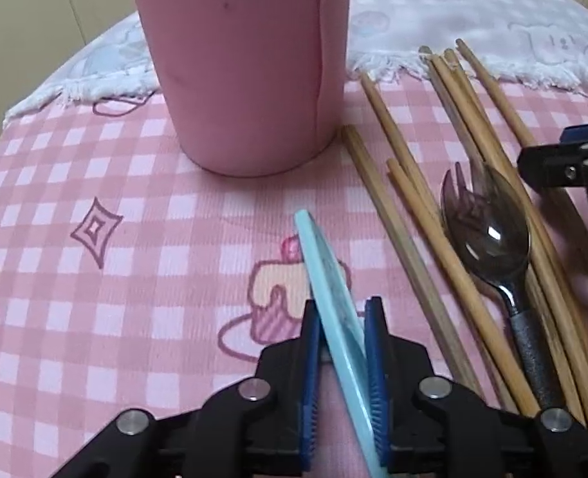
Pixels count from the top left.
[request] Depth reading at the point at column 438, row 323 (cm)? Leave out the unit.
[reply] 12.6
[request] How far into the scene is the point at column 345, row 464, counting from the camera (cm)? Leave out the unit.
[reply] 10.8
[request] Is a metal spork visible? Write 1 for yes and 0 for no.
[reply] 1
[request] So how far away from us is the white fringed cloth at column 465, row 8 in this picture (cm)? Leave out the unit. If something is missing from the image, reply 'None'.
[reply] 23.0
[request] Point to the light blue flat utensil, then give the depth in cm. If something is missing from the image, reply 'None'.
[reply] column 330, row 285, 12.8cm
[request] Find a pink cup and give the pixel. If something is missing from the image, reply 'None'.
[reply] column 240, row 40
